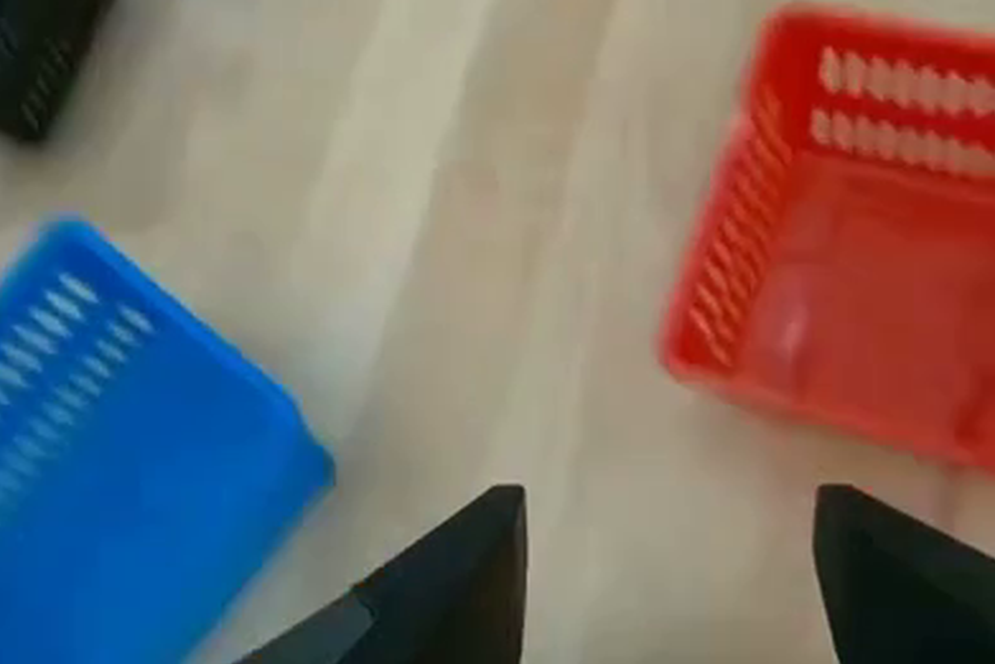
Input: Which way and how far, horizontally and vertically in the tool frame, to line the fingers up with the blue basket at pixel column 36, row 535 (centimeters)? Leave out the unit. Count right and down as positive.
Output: [-20.9, 9.5]
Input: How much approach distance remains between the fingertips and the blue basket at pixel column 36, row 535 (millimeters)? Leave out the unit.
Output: 157
